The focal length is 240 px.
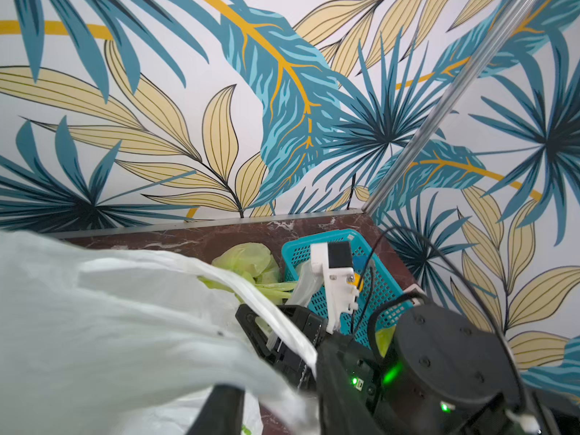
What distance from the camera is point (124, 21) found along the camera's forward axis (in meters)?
0.34

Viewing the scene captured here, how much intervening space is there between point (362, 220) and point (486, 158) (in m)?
0.40

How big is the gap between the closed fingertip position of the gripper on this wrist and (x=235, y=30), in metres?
0.48

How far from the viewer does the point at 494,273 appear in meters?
0.68

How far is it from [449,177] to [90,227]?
97.9cm

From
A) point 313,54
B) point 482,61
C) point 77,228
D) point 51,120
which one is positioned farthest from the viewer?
point 482,61

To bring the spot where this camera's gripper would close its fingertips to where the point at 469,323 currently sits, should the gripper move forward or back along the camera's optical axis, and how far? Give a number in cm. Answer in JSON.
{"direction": "forward", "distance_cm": 7.4}

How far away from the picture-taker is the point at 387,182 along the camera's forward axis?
36.38 inches

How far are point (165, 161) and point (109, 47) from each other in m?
0.20

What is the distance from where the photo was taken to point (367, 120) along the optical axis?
2.263 feet

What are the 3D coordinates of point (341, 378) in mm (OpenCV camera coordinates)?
(16, 46, 76)

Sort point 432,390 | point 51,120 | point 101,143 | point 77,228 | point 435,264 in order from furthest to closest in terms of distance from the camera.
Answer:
point 435,264, point 77,228, point 101,143, point 51,120, point 432,390

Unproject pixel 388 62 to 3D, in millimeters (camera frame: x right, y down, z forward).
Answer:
(232, -345, 589)

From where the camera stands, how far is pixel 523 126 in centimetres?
61.8

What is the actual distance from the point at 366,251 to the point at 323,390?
619 millimetres

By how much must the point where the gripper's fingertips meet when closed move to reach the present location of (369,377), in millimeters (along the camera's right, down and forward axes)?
(70, 76, 113)

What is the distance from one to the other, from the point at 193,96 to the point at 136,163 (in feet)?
0.58

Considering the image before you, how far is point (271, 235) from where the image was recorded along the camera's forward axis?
72.1 centimetres

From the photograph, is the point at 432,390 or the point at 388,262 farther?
the point at 388,262

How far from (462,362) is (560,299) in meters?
0.67

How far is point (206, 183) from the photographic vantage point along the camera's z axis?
0.60 metres

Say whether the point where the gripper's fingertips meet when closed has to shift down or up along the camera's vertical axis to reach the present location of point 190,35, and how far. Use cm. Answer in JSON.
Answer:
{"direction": "up", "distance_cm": 32.7}

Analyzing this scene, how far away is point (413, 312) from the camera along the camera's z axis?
174 mm

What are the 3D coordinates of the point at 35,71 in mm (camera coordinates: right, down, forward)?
(-365, -197, 334)

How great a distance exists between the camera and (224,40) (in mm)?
413

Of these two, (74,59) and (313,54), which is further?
(313,54)

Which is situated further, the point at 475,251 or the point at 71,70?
the point at 475,251
